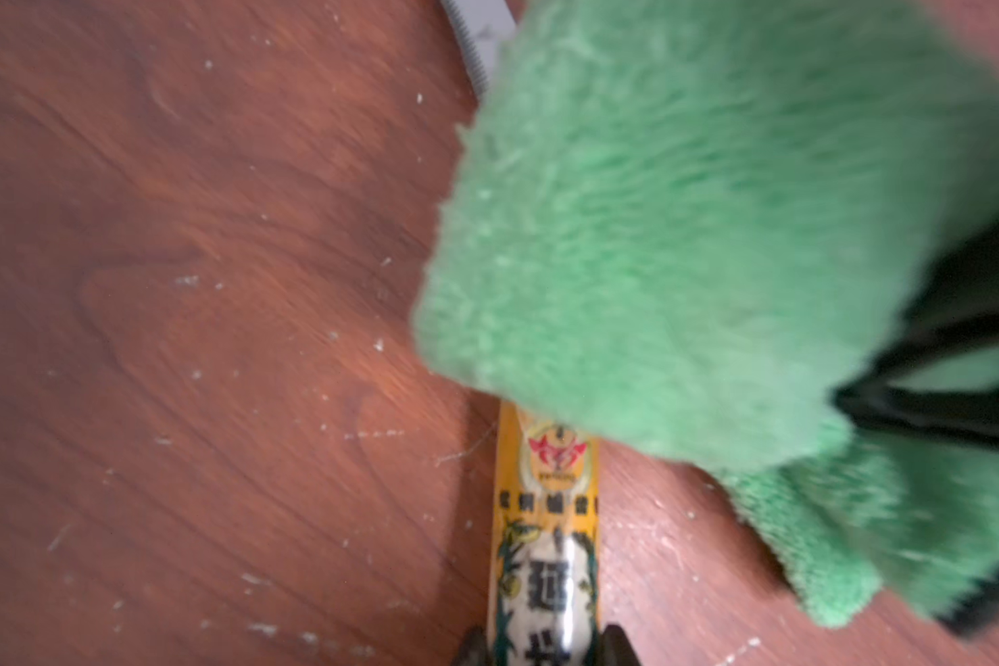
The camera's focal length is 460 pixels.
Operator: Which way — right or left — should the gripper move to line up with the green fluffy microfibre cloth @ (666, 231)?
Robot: Right.
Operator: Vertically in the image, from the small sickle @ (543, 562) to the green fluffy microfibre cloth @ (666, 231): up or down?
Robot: Up.
